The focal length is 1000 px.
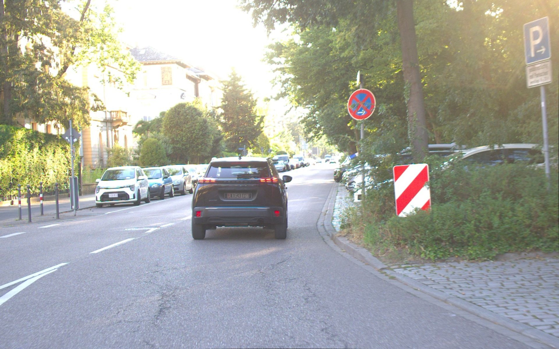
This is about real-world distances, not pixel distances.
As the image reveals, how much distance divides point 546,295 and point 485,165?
6.52 meters

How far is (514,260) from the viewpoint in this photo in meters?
13.6

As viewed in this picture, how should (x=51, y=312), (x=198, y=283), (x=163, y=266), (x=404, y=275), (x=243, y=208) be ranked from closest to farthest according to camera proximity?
(x=51, y=312) < (x=198, y=283) < (x=404, y=275) < (x=163, y=266) < (x=243, y=208)

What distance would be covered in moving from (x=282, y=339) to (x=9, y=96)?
4641cm

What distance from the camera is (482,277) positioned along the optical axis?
12.5 m

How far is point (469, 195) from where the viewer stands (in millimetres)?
14919

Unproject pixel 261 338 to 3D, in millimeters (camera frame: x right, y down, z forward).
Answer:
(-136, 1426, 8566)

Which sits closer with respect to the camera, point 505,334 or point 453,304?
point 505,334

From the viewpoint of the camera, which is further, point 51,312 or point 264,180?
point 264,180

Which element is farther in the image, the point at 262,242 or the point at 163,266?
the point at 262,242

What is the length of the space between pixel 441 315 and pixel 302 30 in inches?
413

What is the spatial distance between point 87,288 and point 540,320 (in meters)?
5.41

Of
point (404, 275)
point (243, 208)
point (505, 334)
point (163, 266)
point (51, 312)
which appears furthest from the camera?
point (243, 208)

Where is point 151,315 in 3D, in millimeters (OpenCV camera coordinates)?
(-1243, 1421, 9856)

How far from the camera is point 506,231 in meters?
13.7

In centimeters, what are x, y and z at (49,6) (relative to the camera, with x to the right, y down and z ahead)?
(-1029, -738, 4491)

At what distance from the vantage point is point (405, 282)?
12.6 metres

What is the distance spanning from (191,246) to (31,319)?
8.04 meters

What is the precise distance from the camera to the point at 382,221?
15983 millimetres

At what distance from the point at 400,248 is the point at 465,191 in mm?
1402

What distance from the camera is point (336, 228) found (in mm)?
21447

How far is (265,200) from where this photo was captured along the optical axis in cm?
1756

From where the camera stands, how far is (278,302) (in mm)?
10758
